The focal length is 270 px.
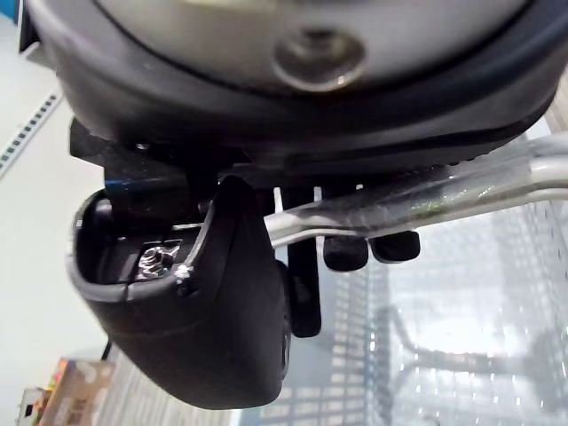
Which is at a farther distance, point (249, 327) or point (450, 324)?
point (450, 324)

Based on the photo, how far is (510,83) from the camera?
0.157ft

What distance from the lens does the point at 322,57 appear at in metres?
0.044

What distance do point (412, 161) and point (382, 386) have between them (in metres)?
0.328

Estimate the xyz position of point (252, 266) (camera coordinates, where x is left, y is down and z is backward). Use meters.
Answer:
(0.009, 0.012, -0.065)

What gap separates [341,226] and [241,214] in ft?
0.159

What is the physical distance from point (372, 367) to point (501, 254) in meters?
0.200

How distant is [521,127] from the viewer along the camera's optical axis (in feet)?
0.199

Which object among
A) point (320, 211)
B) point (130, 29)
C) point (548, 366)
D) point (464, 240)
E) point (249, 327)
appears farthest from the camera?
point (464, 240)

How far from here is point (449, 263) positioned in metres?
0.333

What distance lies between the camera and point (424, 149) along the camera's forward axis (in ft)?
0.203

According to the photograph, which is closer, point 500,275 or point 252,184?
point 252,184

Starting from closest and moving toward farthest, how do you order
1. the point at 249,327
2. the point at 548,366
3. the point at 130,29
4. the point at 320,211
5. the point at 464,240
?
1. the point at 130,29
2. the point at 249,327
3. the point at 320,211
4. the point at 548,366
5. the point at 464,240

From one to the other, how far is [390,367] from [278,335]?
302 millimetres

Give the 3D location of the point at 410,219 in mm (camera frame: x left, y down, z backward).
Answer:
(-42, 1, -93)

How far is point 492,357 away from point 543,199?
10.41 inches

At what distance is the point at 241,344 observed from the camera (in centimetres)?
6.1

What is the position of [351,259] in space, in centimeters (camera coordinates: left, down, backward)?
(-2.7, 1.8, -11.6)

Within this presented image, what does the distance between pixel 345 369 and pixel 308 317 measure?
270 mm

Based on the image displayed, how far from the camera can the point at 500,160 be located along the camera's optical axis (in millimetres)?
84

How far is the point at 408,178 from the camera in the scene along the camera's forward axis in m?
0.092

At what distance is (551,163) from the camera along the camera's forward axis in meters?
0.080
